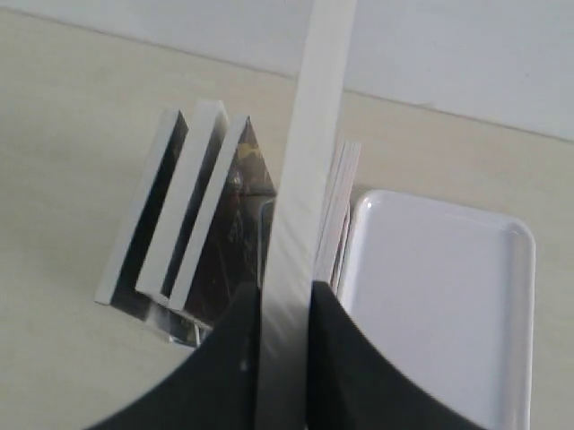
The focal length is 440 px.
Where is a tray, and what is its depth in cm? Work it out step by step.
Pixel: (437, 287)
Edge pixels: (339, 292), (532, 326)
Apparent size = sqrt((532 - 339)^2 + (326 - 292)^2) = 196 px
Real size: about 19.7 cm
Distance from the camera = focal length * real size / apparent size = 440 * 19.7 / 196 = 44.2 cm
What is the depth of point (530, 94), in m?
0.495
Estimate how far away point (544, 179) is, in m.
0.525
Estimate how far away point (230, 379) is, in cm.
7.2
